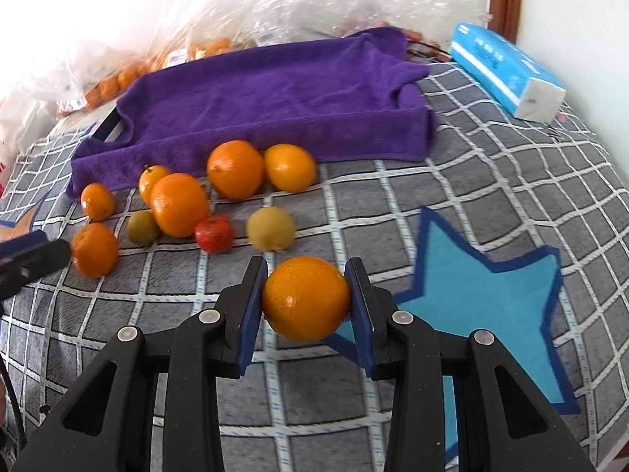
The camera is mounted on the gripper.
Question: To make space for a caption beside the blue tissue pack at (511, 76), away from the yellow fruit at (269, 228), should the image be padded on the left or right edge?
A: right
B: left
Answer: A

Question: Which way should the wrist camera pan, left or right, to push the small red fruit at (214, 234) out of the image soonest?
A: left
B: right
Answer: B

